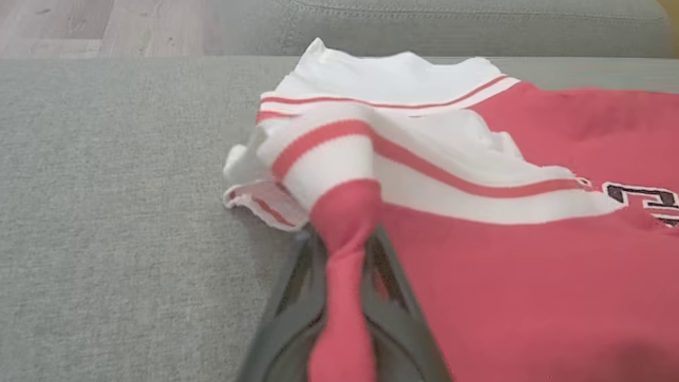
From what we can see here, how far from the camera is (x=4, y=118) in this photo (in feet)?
0.878

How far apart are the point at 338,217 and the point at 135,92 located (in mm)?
245

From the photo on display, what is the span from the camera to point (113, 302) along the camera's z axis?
0.596ft

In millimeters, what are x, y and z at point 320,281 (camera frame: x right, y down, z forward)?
(-3, 15, 84)

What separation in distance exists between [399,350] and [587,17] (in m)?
0.663

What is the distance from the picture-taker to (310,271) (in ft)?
0.292

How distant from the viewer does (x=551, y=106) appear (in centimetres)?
30.2

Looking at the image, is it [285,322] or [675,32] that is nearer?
[285,322]

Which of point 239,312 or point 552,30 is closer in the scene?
point 239,312

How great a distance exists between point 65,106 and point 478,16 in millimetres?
455

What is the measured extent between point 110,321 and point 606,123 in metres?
0.280

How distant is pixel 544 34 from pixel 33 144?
0.552 metres

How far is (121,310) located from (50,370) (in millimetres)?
28

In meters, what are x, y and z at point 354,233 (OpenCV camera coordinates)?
(0.003, 0.008, 0.093)

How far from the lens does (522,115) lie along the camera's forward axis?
0.300 meters

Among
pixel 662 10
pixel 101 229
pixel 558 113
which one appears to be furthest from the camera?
pixel 662 10

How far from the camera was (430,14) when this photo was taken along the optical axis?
1.862 ft

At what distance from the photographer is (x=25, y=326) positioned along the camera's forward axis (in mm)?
172

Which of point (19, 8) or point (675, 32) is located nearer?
point (675, 32)

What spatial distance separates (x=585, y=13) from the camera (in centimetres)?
62.0

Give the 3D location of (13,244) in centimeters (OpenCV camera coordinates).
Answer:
(-12.7, 2.1, 19.9)

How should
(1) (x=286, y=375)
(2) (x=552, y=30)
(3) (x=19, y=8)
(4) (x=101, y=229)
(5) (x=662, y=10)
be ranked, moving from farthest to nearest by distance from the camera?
(3) (x=19, y=8) → (5) (x=662, y=10) → (2) (x=552, y=30) → (4) (x=101, y=229) → (1) (x=286, y=375)

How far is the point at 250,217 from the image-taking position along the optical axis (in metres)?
0.220
